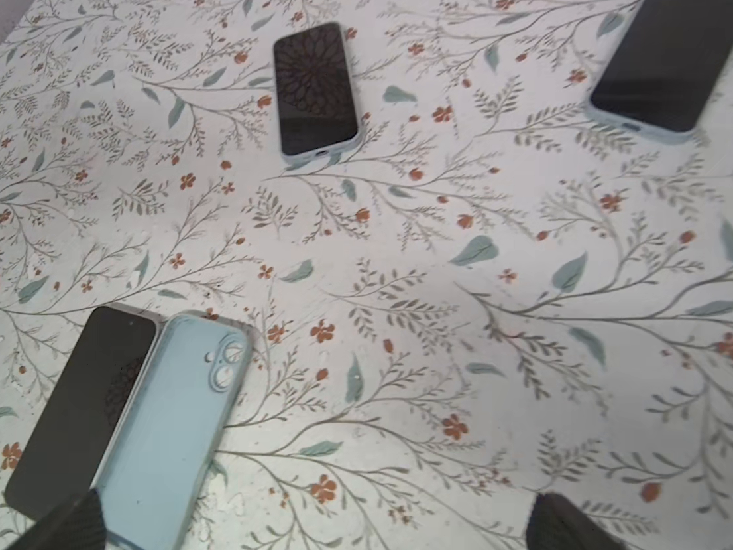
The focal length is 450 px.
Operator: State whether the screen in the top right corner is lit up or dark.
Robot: Dark
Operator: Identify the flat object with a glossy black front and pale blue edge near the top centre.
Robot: It is a phone.
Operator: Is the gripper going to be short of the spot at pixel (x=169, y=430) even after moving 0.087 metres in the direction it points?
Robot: yep
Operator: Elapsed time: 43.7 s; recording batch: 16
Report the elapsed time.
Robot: The elapsed time is 43.7 s.
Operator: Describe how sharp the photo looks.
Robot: The photo is slightly soft and grainy, but the objects are still easy to make out.
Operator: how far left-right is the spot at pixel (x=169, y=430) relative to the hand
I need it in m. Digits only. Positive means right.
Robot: -0.104
